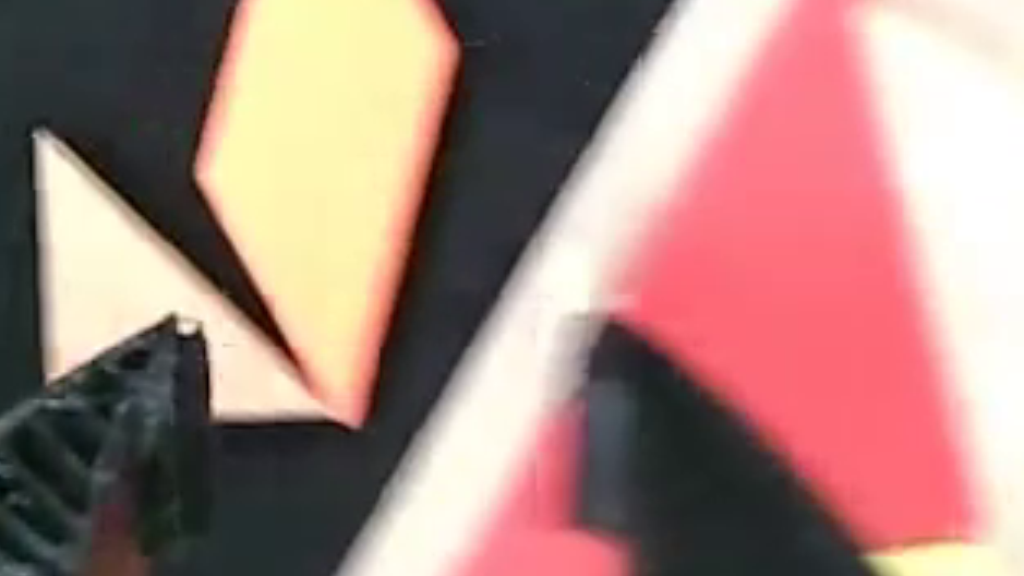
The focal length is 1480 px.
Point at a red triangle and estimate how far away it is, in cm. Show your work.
Position in the image: (773, 273)
Edges: (619, 309), (910, 247)
Apparent span = sqrt((910 - 619)^2 + (309 - 247)^2) = 298 px
Real span ≈ 3.7 cm
Depth = focal length * real span / apparent span = 1480 * 3.7 / 298 = 18.4 cm
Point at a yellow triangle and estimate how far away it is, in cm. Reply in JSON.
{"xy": [112, 273], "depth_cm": 19.6}
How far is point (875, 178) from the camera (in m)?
0.186
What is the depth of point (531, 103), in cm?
19.0
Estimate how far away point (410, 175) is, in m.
0.192
